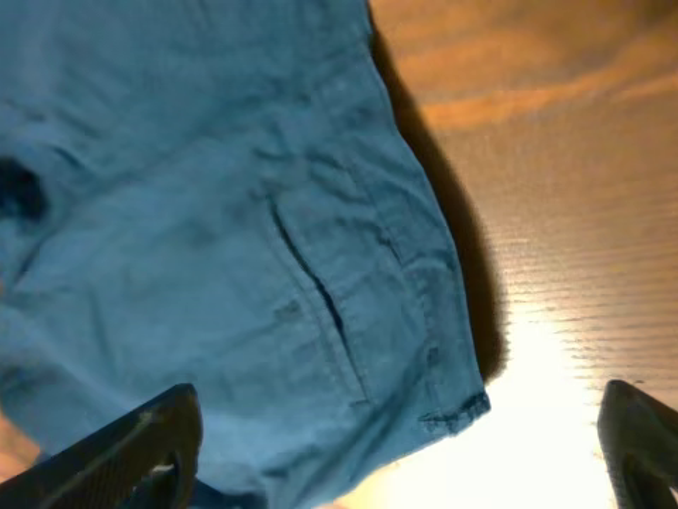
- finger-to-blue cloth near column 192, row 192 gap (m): 0.273
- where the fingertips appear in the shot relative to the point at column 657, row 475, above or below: above
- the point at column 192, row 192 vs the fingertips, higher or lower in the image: higher
